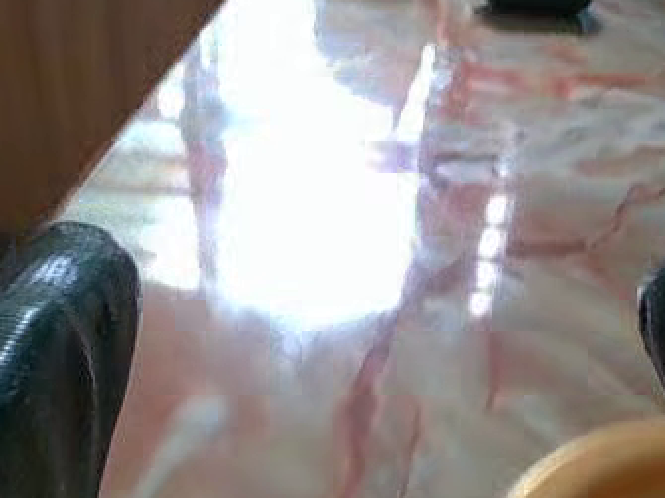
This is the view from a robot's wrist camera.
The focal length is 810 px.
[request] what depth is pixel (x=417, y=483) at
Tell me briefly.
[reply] Close to 23.0 centimeters.
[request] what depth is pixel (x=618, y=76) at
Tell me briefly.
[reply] Close to 50.1 centimeters.
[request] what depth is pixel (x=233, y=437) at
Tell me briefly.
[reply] Close to 24.0 centimeters.
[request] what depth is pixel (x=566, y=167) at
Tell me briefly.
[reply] Close to 39.4 centimeters.
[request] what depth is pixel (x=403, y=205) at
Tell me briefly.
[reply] Close to 35.5 centimeters.
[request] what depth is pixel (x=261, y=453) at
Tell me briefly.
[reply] Close to 23.5 centimeters.
